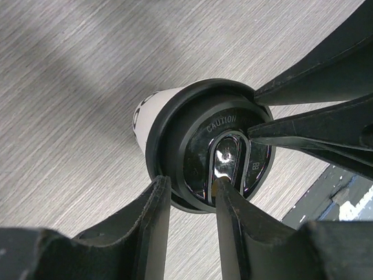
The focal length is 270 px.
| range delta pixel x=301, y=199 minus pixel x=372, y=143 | 11.3 in |
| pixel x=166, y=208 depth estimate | 4.9 in |
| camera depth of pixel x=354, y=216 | 16.8 in |
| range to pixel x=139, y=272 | 2.6 in |
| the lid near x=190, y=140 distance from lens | 5.8 in |
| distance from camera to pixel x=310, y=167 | 14.4 in |
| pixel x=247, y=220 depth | 3.3 in |
